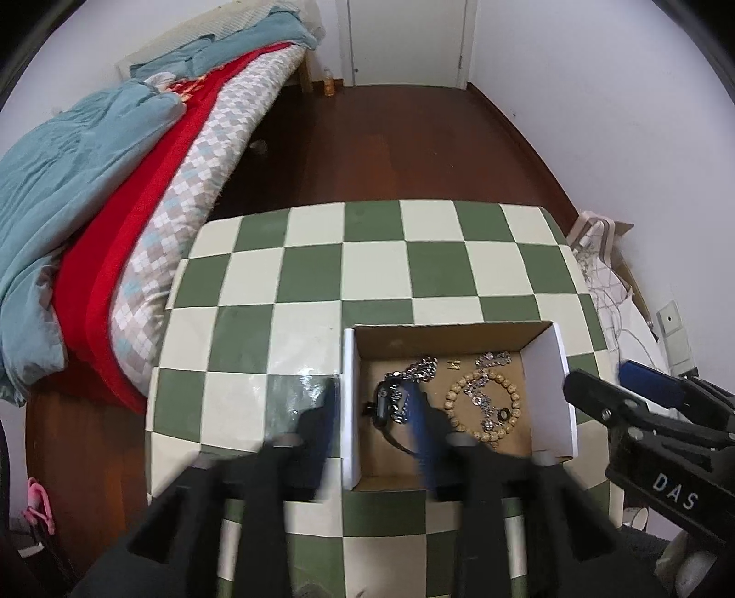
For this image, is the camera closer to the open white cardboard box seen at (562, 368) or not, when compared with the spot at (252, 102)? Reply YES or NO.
YES.
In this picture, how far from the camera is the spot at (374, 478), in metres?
0.214m.
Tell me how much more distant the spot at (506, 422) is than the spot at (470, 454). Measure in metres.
0.162m.
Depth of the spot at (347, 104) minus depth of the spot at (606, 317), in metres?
0.899m.
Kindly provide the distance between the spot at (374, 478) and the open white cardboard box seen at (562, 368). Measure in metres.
0.184m.
